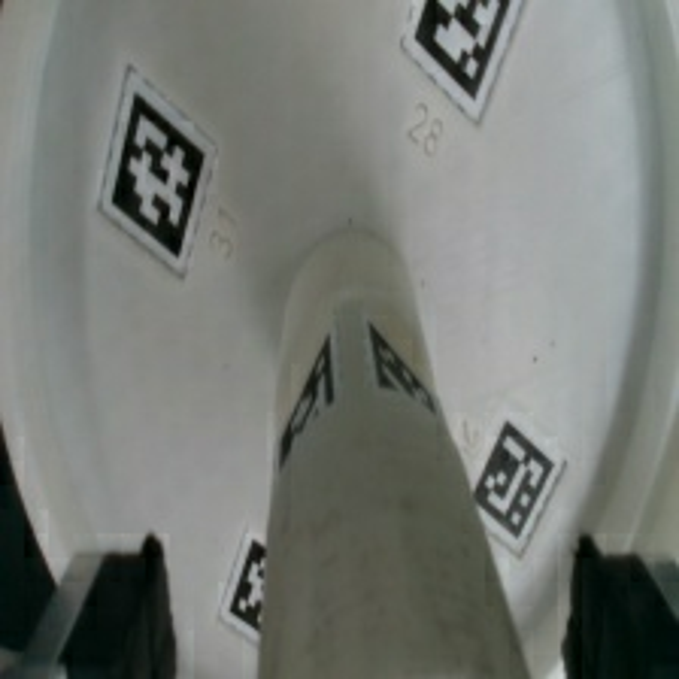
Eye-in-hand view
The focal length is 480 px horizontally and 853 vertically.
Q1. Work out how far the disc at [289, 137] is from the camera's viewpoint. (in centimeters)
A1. around 13.5 centimeters

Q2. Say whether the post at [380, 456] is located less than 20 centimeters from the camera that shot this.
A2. yes

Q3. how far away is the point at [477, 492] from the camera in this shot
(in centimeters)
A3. around 16.5 centimeters

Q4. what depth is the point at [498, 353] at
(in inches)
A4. around 6.0 inches

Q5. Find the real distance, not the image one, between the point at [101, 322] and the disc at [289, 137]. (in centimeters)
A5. around 6.6 centimeters

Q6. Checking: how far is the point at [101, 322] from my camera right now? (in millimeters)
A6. around 146 millimeters

